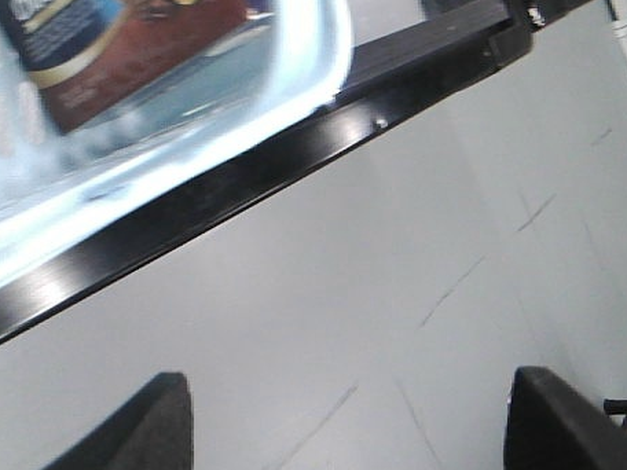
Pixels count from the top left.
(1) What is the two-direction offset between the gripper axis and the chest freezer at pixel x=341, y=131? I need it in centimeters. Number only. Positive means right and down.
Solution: [-0.2, 4.1]
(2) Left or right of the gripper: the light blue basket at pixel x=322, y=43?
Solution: left
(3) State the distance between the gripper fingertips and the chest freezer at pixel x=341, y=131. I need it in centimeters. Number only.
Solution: 43.0
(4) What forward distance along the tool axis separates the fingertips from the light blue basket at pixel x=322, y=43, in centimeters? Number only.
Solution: 21.0
